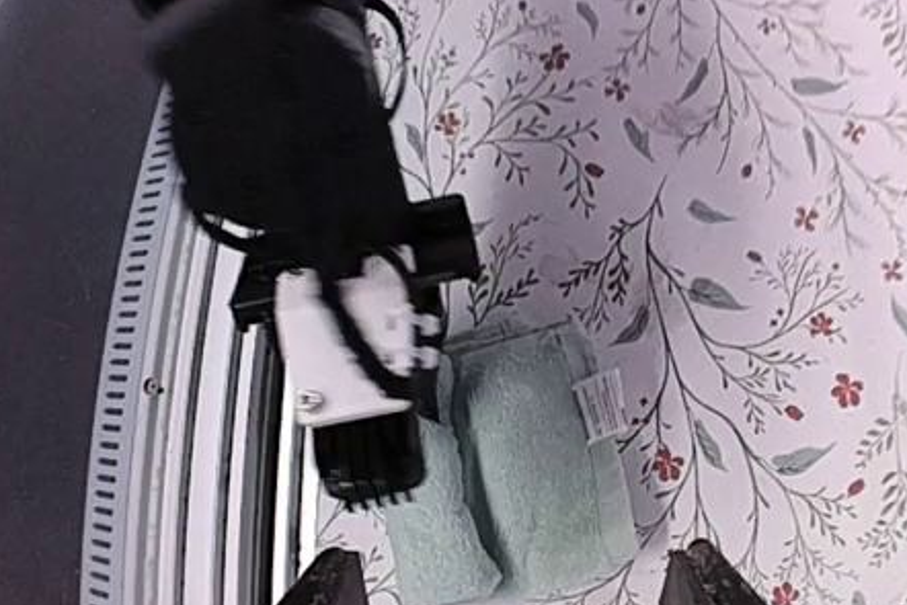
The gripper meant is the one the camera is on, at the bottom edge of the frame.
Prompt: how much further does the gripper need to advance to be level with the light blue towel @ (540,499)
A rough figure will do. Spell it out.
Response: Sixteen centimetres

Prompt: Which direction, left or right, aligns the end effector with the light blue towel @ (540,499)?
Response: Right

